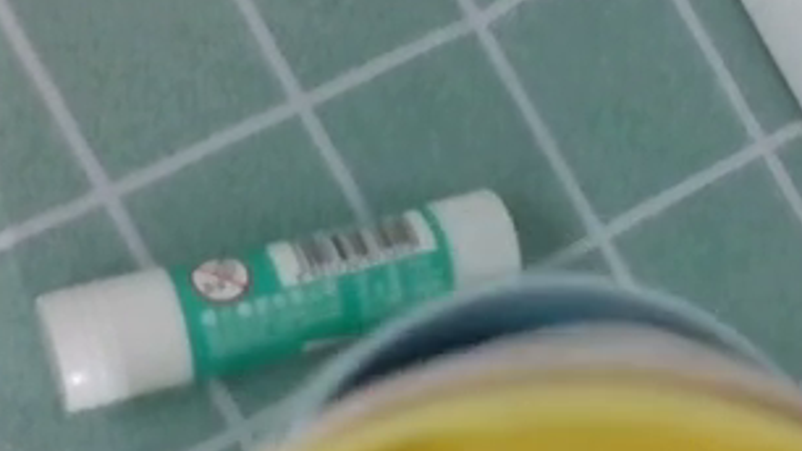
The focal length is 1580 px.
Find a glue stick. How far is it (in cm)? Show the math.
Pixel: (221, 315)
Edges: (51, 355), (517, 241)
Size in the image = sqrt((517 - 51)^2 + (355 - 241)^2) = 480 px
True size ≈ 8.7 cm
Depth = focal length * true size / size in the image = 1580 * 8.7 / 480 = 28.6 cm
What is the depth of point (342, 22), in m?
0.31
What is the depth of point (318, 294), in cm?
28.0
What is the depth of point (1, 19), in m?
0.29
